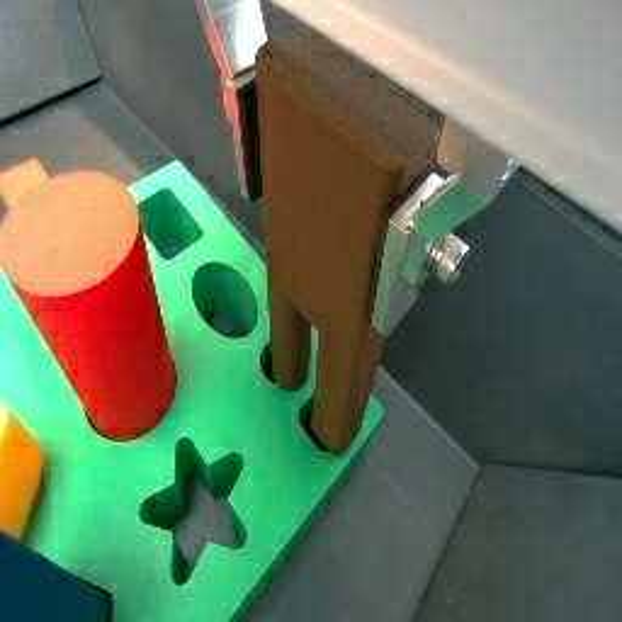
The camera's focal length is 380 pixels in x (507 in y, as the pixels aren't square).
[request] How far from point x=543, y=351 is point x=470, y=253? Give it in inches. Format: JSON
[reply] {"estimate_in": 2.5}
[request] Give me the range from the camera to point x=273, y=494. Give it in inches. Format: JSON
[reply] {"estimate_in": 8.2}
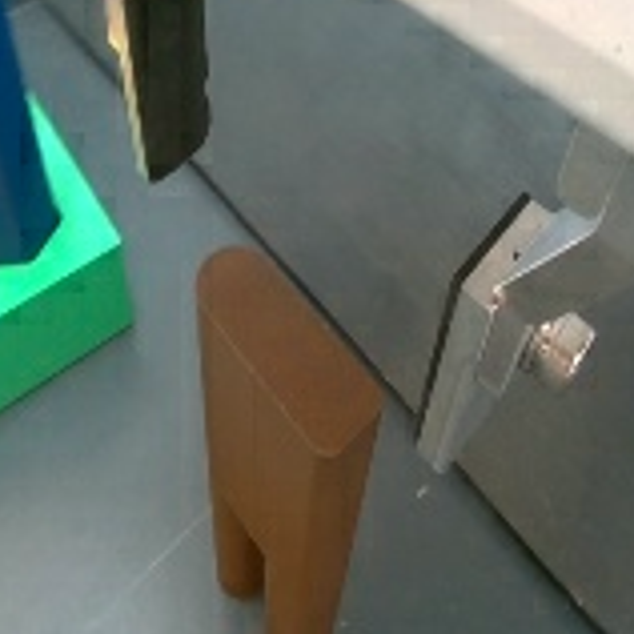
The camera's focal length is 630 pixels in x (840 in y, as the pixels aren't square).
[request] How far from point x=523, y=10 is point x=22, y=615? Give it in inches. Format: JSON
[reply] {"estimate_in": 11.3}
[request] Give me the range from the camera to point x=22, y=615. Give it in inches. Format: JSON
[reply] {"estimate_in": 10.8}
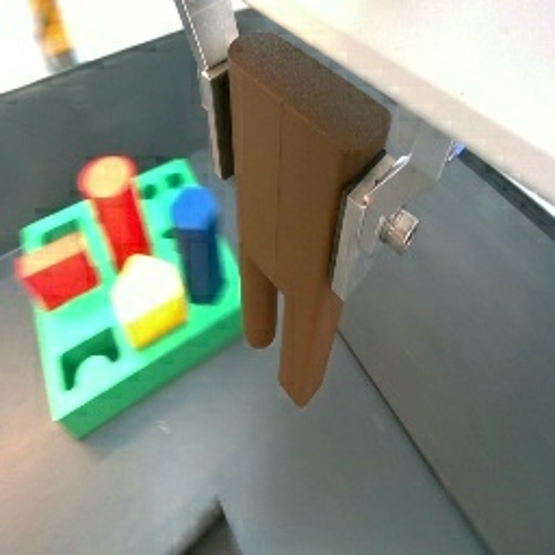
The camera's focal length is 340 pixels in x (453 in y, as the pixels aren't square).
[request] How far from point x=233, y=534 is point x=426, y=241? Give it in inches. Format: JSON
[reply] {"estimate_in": 12.5}
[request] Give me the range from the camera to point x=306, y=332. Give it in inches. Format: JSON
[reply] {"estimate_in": 6.5}
